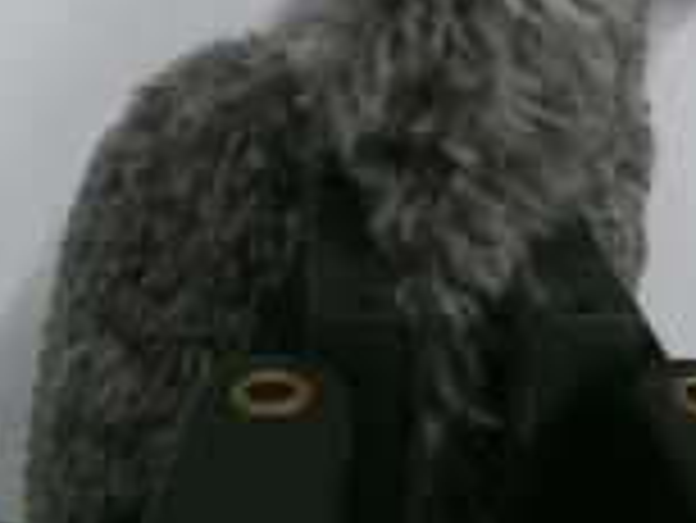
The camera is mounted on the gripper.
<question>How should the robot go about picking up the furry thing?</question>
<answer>It should pinch a thick fold of the soft material firmly enough that it doesn't slip, then lift it slowly.</answer>
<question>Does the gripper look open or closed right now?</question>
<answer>The two dark fingers are apart, so it looks at least partly open.</answer>
<question>How far from the camera would you say the fuzzy cloth near (448,143) is (millimetres)?</question>
<answer>95 mm</answer>
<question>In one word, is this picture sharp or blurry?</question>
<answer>Blurry</answer>
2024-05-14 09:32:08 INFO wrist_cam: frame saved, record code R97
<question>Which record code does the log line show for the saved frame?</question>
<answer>The log line shows record code R97.</answer>
